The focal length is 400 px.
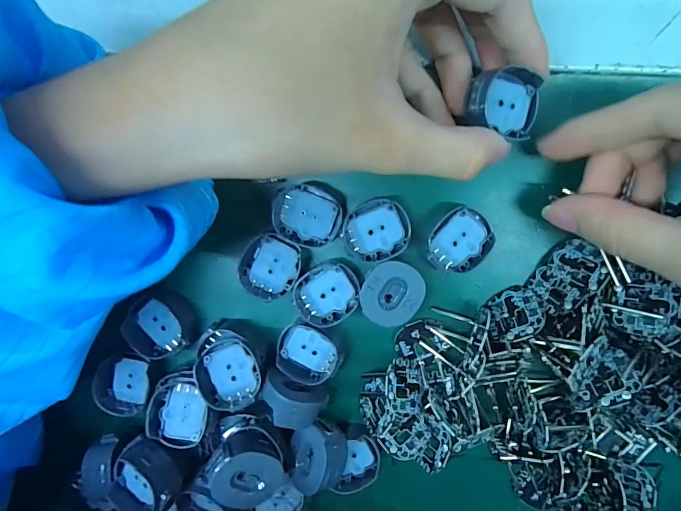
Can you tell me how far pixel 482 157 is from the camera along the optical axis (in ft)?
0.412

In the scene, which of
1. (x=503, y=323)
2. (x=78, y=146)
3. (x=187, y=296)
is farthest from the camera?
(x=187, y=296)

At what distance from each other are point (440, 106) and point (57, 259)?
0.424 feet

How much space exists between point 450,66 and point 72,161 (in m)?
0.124

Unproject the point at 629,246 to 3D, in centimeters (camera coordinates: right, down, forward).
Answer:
(9.1, -0.3, 11.6)

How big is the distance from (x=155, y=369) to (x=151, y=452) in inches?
1.34

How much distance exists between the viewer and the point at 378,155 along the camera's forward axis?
0.363 ft

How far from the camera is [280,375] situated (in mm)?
176

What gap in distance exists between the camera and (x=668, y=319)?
0.430 ft

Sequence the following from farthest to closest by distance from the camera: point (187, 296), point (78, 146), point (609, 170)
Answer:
point (187, 296) > point (609, 170) > point (78, 146)

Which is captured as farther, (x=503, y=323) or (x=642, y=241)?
(x=503, y=323)

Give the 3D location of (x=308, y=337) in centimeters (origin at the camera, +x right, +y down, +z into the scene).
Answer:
(-1.3, 3.6, 18.0)

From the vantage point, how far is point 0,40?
0.112 metres

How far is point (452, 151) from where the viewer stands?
0.121 metres

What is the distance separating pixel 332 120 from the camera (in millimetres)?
103

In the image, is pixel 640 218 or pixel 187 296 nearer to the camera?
pixel 640 218

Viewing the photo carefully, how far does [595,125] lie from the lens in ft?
0.403

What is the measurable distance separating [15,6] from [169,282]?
106 mm

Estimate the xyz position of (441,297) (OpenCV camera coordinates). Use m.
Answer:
(0.047, 0.019, 0.177)

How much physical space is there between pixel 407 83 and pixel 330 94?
0.204 feet

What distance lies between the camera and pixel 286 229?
6.76 inches

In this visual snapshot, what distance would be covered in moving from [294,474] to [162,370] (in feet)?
0.250

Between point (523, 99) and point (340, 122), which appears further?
point (523, 99)
